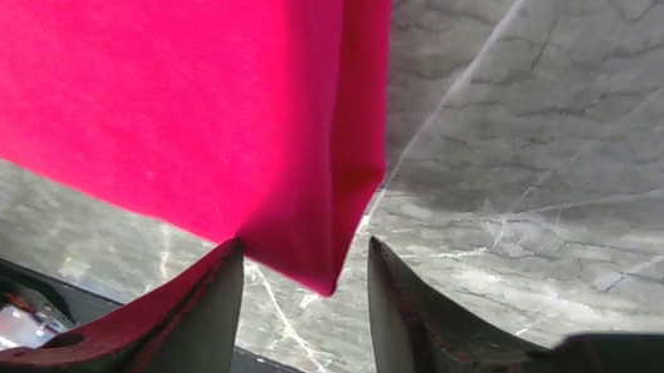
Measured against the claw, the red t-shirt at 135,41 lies left.
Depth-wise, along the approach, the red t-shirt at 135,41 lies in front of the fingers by 0.038 metres.
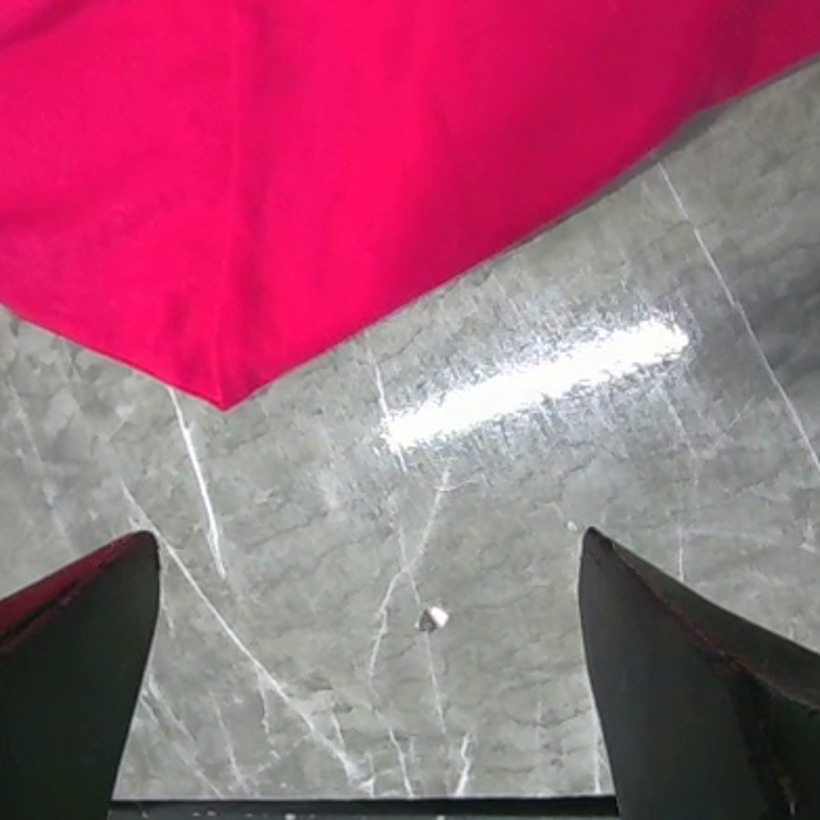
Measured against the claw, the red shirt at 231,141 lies left.
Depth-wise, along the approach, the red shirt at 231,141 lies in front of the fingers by 0.104 metres.
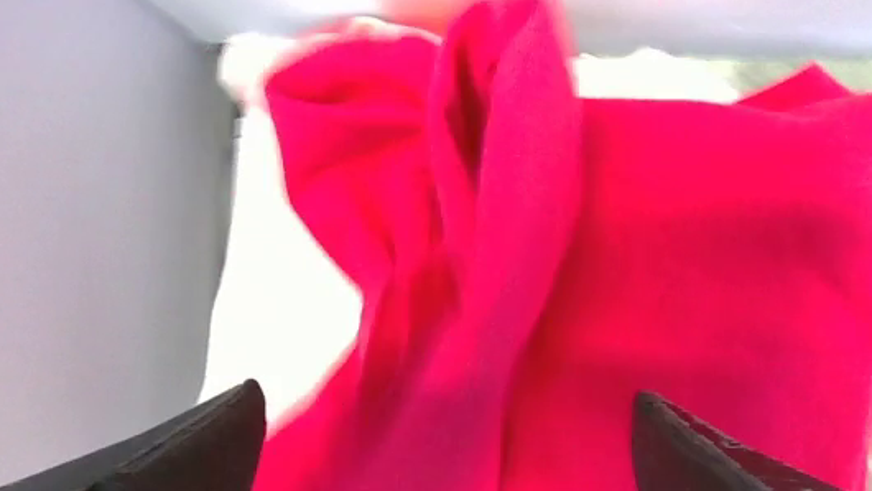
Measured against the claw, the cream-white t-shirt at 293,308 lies left.
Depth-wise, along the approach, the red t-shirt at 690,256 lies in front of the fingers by 0.057 metres.
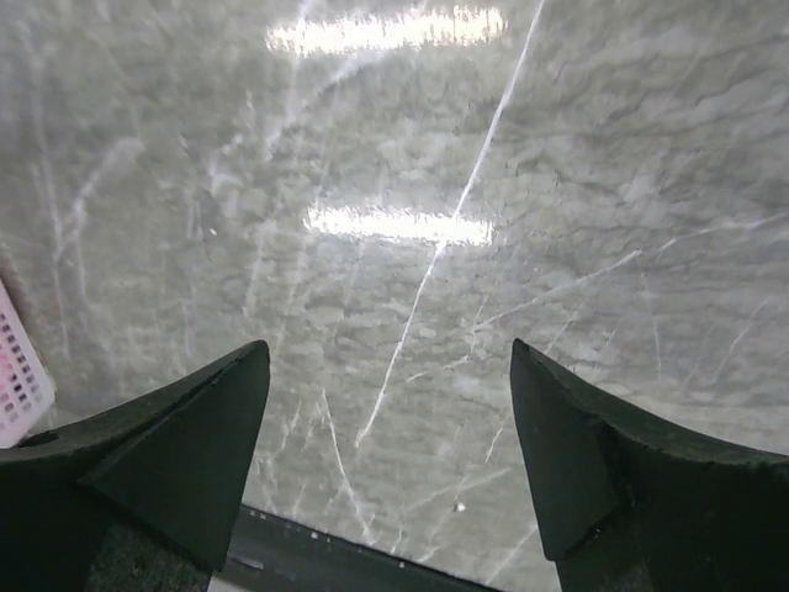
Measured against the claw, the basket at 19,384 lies left.
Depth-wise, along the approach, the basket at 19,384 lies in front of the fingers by 0.127 metres.
